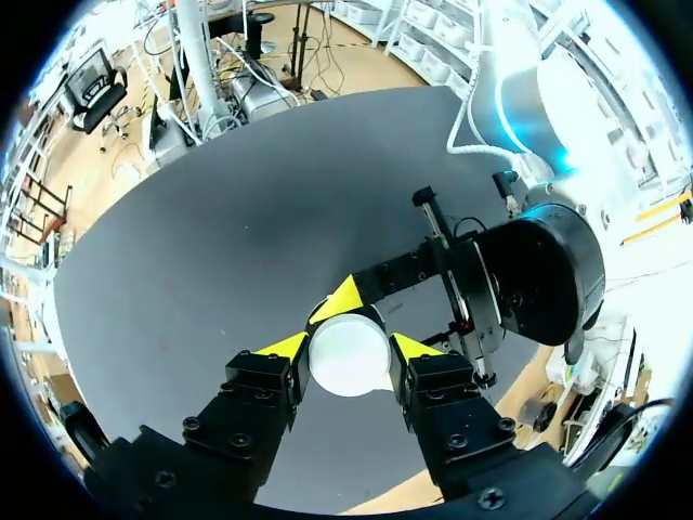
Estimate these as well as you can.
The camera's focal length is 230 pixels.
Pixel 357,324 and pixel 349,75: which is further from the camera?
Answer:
Pixel 349,75
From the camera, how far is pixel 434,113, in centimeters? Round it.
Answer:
43 cm
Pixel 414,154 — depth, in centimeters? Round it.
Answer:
38 cm
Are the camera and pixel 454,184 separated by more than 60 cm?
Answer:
No
